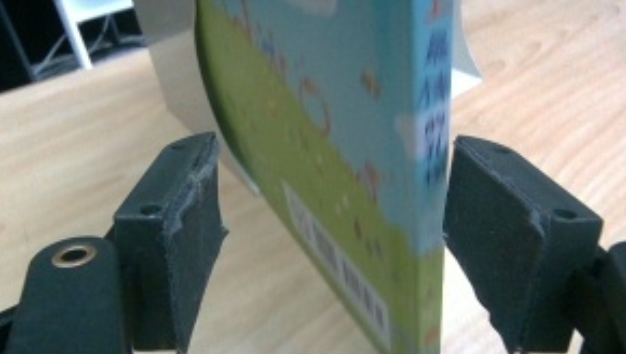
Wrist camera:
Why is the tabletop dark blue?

The tabletop isn't dark blue; it is light brown wood.

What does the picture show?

A blue and green book stands upright on a light wood surface between the two black jaws of a gripper, with a pale grey object behind it.

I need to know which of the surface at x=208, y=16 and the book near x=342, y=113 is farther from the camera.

surface at x=208, y=16

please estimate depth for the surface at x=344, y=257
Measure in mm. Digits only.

178

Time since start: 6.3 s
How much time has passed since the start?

6.3 seconds have passed since the start.

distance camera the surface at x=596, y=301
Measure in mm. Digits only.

71

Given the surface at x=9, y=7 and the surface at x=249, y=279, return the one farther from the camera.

surface at x=9, y=7

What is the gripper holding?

Nothing clearly gripped; a book is between its open jaws.

